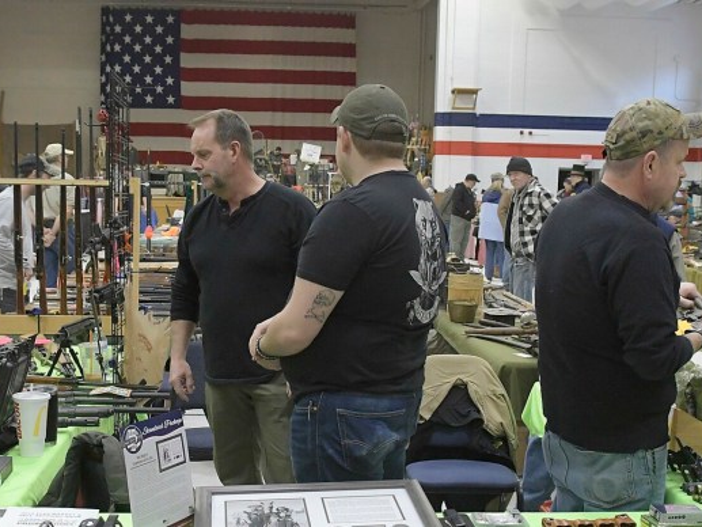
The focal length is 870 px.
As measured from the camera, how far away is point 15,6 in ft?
59.8

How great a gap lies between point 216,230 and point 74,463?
89cm

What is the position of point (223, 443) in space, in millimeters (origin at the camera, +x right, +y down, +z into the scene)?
(-452, 637, 3084)

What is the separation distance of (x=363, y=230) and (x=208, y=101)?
1692 centimetres

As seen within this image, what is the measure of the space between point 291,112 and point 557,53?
235 inches

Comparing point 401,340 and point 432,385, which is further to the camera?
point 432,385

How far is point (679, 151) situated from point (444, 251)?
2.32 ft

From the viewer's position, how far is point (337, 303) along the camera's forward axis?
2234mm

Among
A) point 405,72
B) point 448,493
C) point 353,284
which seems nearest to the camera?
point 353,284

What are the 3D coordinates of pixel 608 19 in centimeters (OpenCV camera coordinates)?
(449, -424, 1520)

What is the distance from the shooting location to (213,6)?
18567mm

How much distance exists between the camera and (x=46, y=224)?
7841 millimetres

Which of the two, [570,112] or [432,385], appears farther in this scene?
[570,112]

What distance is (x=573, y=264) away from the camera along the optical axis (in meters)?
2.12

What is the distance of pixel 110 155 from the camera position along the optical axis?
4203mm

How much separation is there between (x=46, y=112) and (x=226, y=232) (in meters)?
16.9

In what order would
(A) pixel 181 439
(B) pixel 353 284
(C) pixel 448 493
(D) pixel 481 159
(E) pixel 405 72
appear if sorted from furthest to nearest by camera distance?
(E) pixel 405 72, (D) pixel 481 159, (C) pixel 448 493, (B) pixel 353 284, (A) pixel 181 439

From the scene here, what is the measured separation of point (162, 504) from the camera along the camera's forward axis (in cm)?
175

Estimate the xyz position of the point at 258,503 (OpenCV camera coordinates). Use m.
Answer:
(-0.19, 0.48, 1.76)

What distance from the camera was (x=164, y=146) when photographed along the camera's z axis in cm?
1861

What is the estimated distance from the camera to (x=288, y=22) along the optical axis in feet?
60.0

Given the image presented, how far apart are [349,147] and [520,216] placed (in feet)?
19.3

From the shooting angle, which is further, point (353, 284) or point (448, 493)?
point (448, 493)
